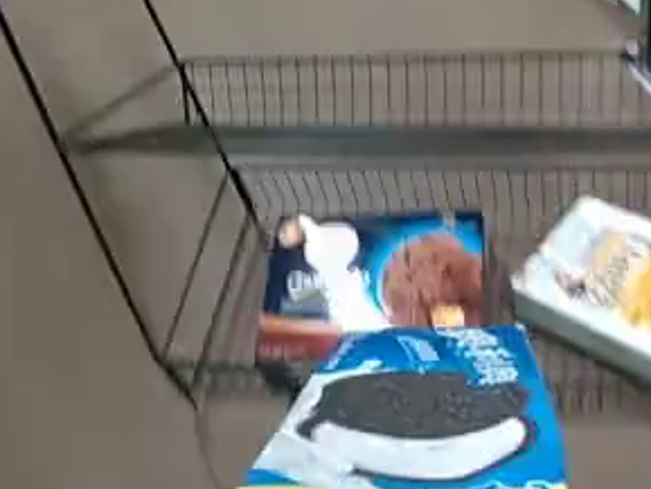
- Find the depth of the spot at <498, 192>. [cm] Format: JSON
- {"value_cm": 71.1}
- What's the camera-distance offset of the spot at <158, 343> beyond the spot at <620, 397> in cm? Format: JSON
- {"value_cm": 13.5}
- what is distance of the spot at <413, 104> to the camera
[cm] Format: JSON
- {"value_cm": 80.2}
- Where along the depth axis is the spot at <564, 307>, counting from the camera in cm? Format: JSON
- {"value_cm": 57.4}
- Which of the spot at <402, 59> and the spot at <492, 183> is at the greater distance from the camera? Format: JSON
- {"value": "spot at <402, 59>"}
- How far from the spot at <402, 59> is the spot at <492, 183> in cm? Format: JSON
- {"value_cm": 18.8}
